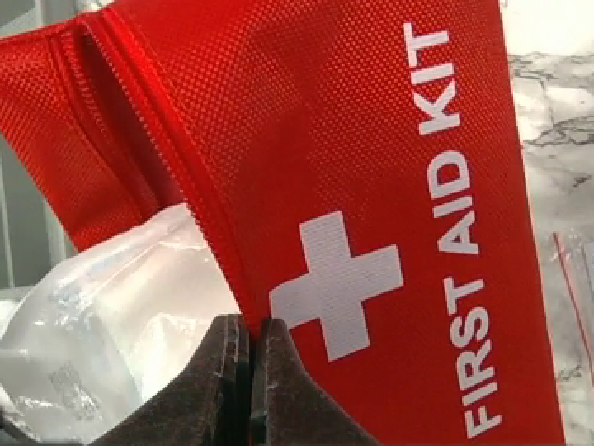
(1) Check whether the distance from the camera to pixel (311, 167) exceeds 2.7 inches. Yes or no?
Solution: Yes.
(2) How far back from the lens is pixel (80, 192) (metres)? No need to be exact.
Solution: Looks like 0.17 metres.
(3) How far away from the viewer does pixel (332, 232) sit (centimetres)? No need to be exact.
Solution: 15 centimetres, roughly.
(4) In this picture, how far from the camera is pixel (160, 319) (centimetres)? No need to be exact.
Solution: 17 centimetres.
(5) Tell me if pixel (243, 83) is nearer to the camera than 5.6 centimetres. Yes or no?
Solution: No.
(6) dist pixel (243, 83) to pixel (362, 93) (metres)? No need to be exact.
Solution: I'd say 0.03 metres.
